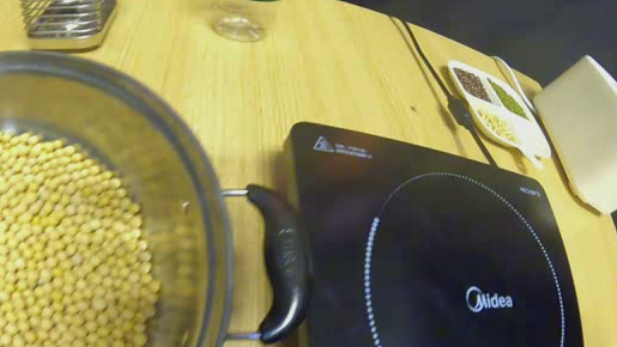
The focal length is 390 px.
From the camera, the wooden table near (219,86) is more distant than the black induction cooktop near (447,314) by 123 mm.
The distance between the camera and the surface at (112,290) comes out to 165 mm.
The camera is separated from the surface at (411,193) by 228 mm.
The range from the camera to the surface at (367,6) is 533 mm.
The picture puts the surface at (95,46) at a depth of 294 mm.
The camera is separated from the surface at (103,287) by 164 mm.
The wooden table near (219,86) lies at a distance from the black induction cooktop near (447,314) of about 252 mm.
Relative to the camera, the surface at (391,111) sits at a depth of 360 mm.
